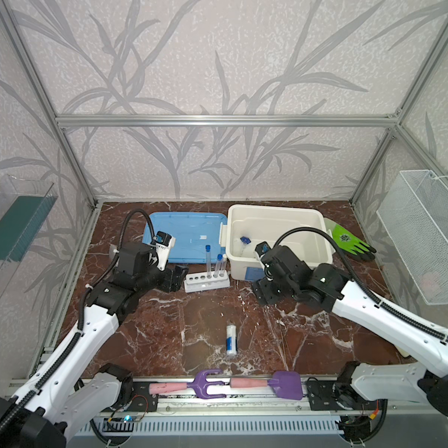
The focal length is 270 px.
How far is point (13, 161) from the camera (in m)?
0.80
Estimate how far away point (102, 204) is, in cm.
125.2
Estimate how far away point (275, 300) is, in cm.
68.4
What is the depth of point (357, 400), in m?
0.65
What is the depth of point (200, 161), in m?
1.14
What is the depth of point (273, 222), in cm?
101.9
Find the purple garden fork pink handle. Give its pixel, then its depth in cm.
(199, 384), 76.3 cm
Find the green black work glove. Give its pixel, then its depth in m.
(344, 239), 1.094 m
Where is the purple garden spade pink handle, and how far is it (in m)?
(286, 385), 0.775 m
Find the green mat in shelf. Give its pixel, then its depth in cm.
(21, 223), 67.2 cm
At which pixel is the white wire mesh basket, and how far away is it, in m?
(444, 265), 0.784 m
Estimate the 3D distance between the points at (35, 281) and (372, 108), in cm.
128.8
